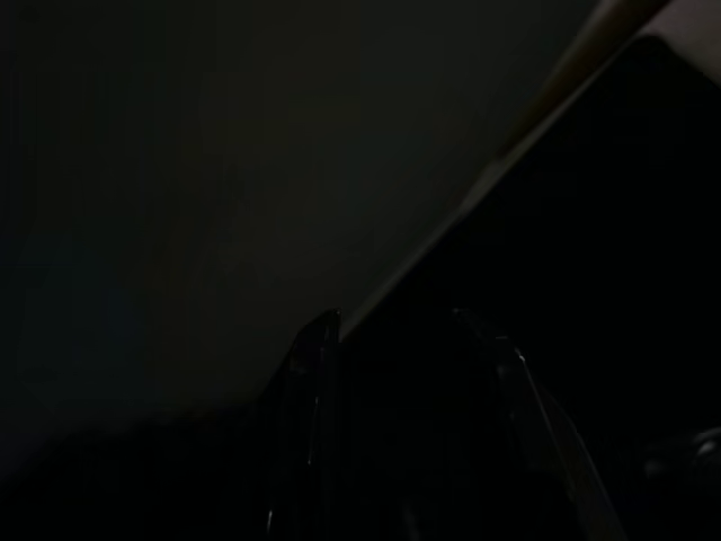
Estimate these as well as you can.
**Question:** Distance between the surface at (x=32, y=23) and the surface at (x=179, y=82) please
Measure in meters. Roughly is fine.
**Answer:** around 0.02m

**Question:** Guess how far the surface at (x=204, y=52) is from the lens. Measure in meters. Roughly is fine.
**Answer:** around 0.07m

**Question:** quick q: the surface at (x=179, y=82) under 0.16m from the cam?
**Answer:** yes

